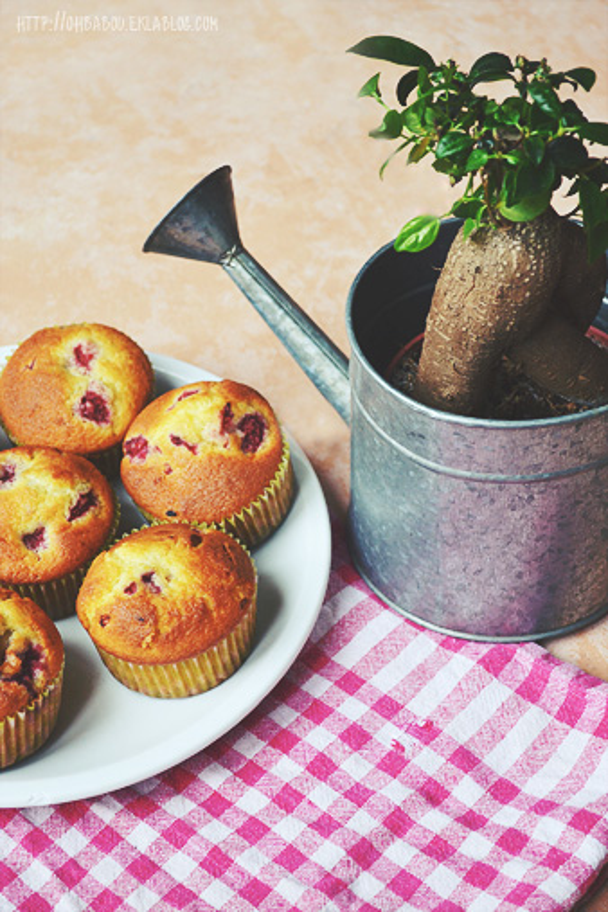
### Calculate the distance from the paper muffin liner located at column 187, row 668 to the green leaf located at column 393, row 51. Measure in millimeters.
256 millimeters

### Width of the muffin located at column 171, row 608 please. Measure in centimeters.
7 centimeters

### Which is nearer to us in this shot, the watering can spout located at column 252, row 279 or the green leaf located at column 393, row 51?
The green leaf

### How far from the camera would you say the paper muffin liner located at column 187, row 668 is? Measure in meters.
0.70 meters

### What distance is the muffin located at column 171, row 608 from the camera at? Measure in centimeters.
70 centimeters

